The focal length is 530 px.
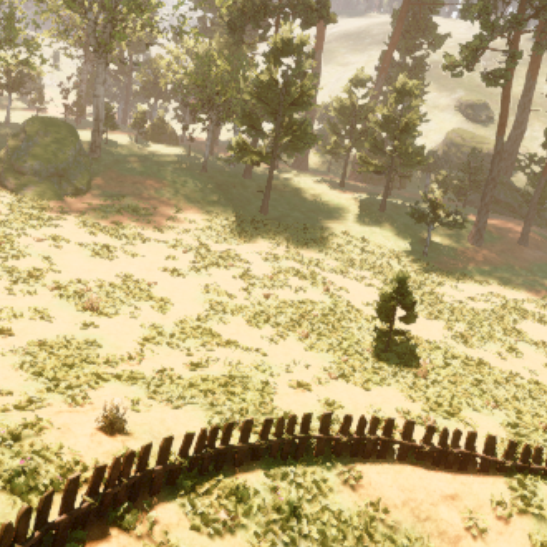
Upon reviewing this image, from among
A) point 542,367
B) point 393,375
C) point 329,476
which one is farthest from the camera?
point 542,367

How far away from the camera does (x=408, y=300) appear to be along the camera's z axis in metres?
22.3

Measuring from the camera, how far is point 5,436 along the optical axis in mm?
11955

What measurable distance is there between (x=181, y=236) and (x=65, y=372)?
18.2m

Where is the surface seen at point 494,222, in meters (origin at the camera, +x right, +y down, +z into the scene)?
(20.50, -4.90, 48.22)

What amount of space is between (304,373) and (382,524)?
6.28 metres

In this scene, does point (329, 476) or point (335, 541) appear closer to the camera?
point (335, 541)

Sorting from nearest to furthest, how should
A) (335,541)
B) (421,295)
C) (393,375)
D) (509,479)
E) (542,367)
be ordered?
1. (335,541)
2. (509,479)
3. (393,375)
4. (542,367)
5. (421,295)

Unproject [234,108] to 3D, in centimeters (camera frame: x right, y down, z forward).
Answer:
(-314, -1357, 4169)

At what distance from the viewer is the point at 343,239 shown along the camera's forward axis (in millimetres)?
38725

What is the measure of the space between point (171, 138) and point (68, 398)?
47.4 meters

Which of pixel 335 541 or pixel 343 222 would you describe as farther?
pixel 343 222

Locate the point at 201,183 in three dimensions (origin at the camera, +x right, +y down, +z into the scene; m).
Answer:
(-5.80, -7.56, 42.64)

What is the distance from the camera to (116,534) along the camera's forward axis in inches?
440

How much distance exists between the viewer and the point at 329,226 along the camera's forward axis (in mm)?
40184

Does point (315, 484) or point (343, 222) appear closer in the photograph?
point (315, 484)

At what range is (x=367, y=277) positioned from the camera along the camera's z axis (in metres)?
33.0

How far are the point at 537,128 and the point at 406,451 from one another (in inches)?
2864

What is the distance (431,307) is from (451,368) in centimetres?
728

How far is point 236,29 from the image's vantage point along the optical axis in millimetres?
38930

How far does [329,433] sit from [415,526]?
10.5 ft

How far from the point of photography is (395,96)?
138 feet

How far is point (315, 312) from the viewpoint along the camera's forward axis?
25.7 m
